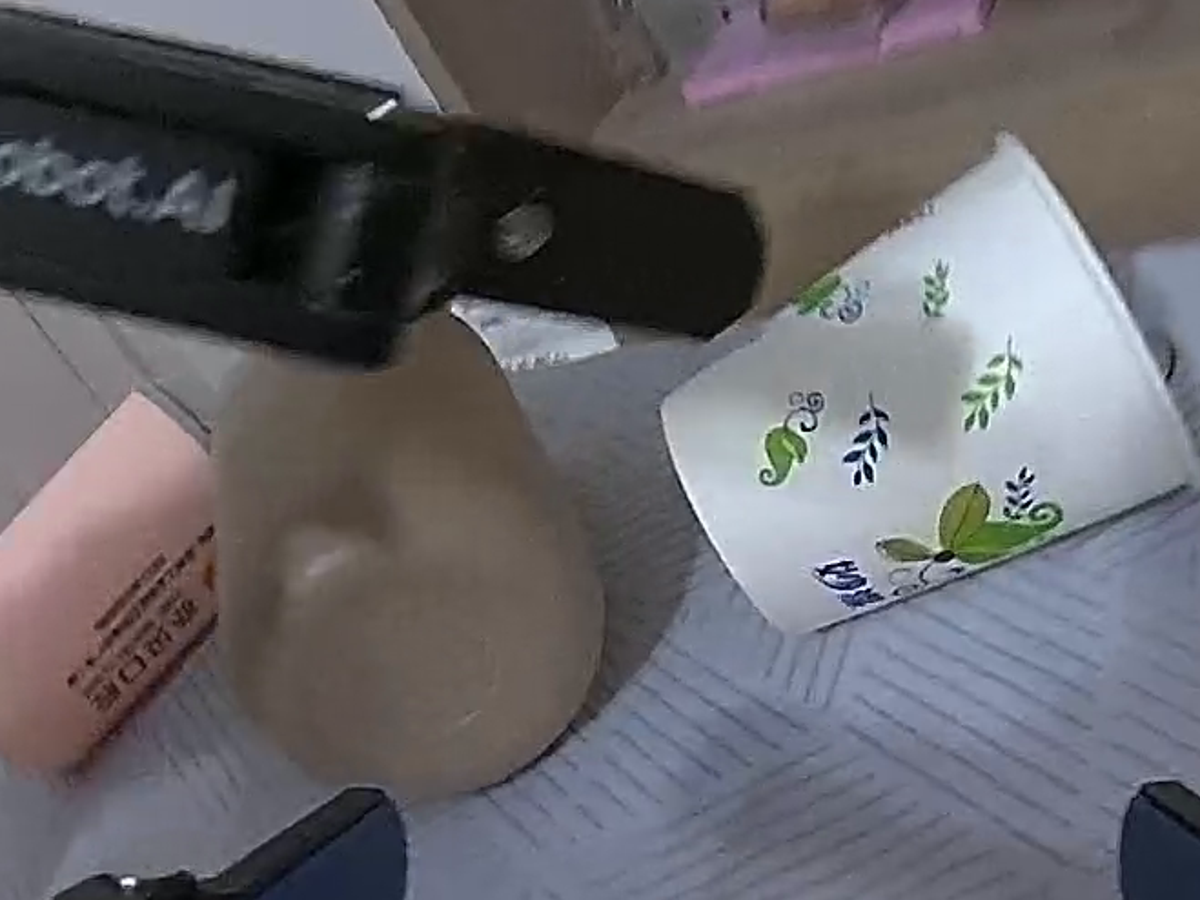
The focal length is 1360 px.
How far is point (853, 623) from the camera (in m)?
0.26
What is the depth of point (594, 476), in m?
0.34
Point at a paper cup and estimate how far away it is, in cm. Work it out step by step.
Pixel: (958, 401)
Endpoints: (703, 525), (1122, 298)
Apparent size = sqrt((1122 - 703)^2 + (525 - 298)^2) = 477 px
True size: about 8.0 cm
Distance = focal length * true size / apparent size = 1360 * 8.0 / 477 = 22.8 cm
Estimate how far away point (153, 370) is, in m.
1.45
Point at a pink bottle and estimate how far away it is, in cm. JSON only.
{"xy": [90, 600], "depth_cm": 32.6}
